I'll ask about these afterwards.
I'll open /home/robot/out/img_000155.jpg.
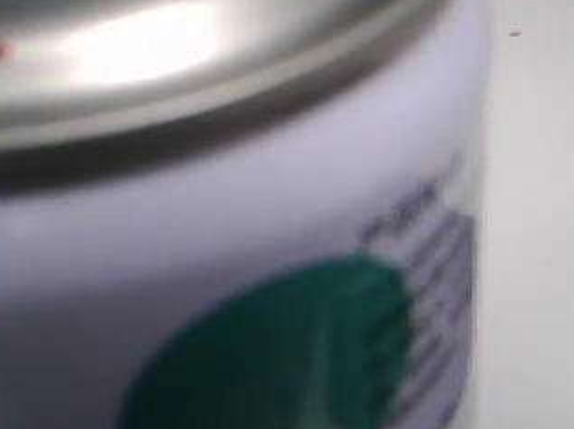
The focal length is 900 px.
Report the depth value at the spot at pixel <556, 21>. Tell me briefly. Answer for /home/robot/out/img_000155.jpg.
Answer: Maybe 30.6 cm.
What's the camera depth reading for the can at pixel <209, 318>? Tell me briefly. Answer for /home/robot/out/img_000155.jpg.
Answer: Somewhere near 5.0 cm.
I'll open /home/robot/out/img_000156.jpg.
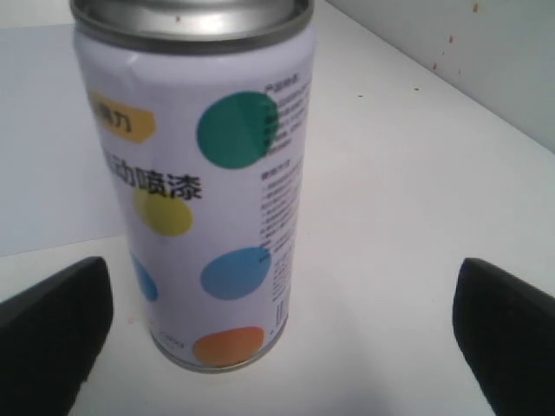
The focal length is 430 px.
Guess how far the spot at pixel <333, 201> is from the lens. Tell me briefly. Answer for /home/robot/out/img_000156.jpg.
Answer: Close to 24.7 cm.
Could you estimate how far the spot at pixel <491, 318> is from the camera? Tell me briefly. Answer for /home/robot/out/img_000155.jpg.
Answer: The camera is 20.7 cm from the spot at pixel <491, 318>.
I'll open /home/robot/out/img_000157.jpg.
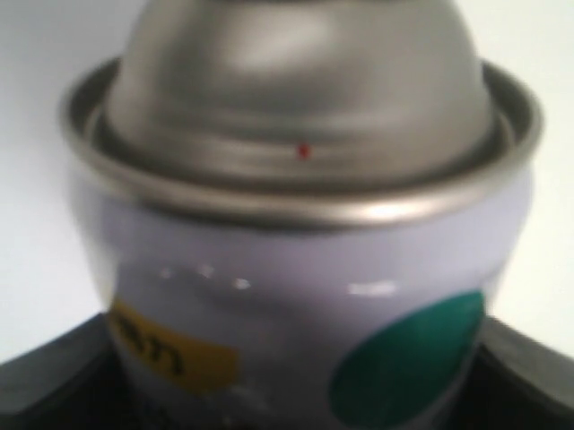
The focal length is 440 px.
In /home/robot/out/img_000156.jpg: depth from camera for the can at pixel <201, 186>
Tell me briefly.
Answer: The camera is 10.5 cm from the can at pixel <201, 186>.
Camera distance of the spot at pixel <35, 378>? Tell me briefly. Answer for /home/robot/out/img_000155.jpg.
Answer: About 5.0 cm.
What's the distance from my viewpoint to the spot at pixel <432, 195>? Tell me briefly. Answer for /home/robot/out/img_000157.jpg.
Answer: It's 21.2 cm away.
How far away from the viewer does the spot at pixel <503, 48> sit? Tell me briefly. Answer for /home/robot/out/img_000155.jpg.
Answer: It's about 29.5 cm away.
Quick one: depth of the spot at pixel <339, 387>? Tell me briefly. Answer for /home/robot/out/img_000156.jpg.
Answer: Depth: 16.5 cm.
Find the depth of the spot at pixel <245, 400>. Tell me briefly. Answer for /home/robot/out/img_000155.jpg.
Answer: Maybe 5.5 cm.
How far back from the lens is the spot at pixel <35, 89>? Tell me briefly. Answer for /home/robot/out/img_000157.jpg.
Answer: I'd estimate 14.9 cm.
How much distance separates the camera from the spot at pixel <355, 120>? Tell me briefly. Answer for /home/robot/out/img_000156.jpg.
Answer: The depth is 31.8 cm.
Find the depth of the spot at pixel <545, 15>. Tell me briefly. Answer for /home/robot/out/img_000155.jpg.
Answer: 31.0 cm, roughly.
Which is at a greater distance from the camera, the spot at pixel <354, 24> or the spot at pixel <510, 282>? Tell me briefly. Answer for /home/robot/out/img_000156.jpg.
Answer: Looks like the spot at pixel <354, 24>.
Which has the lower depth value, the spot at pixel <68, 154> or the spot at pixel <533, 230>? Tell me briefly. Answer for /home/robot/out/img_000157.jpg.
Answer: The spot at pixel <68, 154> is nearer the lens.
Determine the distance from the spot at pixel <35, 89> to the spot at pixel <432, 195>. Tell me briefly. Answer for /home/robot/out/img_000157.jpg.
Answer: Close to 17.0 cm.
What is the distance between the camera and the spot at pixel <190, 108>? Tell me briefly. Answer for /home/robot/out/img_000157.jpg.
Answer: It's 18.9 cm away.
